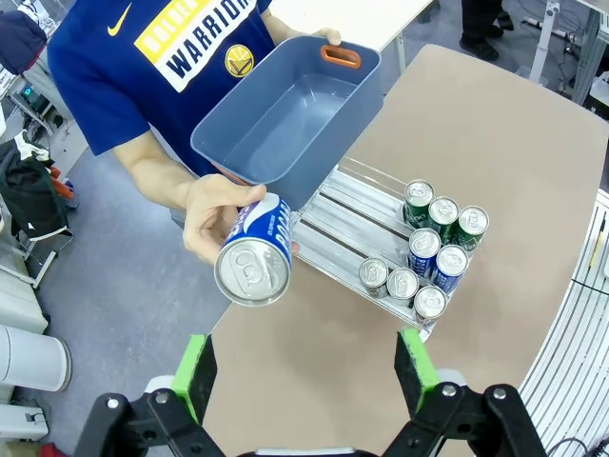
Prompt: Depth estimate for point (440, 50), please.
[A] 850 mm
[B] 1722 mm
Response: [A]

Prompt: Is point (501, 19) more in the foreground than point (320, 205)?
[A] Yes
[B] No
Response: [B]

Prompt: which of point (312, 321) and point (80, 192) does the camera see from farther away
[A] point (312, 321)
[B] point (80, 192)
Response: [B]

Prompt: From the camera's point of view, which is nearer: point (568, 43) or point (120, 31)?
[A] point (120, 31)
[B] point (568, 43)
Response: [A]

Prompt: I'd like to know the distance between point (568, 43) and point (501, 19).
[A] 278 mm
[B] 570 mm
[C] 398 mm
Response: [B]

